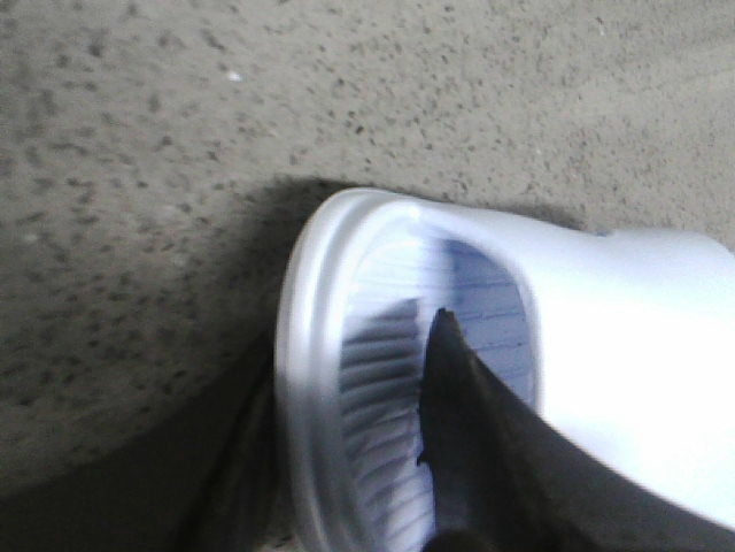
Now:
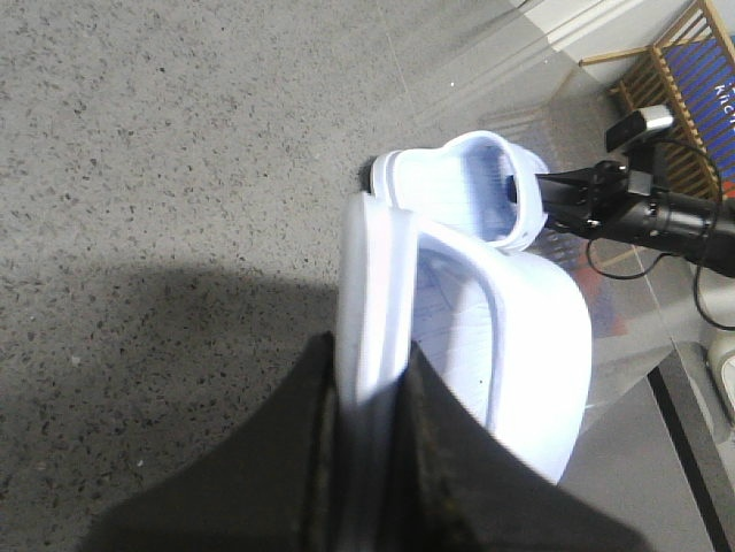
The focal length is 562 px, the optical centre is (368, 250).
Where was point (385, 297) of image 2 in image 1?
moved
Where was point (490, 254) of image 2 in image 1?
moved
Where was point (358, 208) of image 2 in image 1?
moved
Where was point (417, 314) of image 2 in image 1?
out of view
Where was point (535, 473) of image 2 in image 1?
on the gripper
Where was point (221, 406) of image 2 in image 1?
out of view
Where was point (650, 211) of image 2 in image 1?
out of view
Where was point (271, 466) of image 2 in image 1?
on the gripper
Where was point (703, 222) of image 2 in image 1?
out of view
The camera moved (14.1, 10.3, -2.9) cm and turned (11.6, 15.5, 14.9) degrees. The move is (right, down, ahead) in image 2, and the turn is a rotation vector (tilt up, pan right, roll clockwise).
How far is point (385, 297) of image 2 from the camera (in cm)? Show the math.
Match in image 1: it moved, so can't triangulate
Depth ≈ 11.2 cm
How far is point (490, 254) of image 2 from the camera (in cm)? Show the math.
Match in image 1: it moved, so can't triangulate
Depth ≈ 15.5 cm
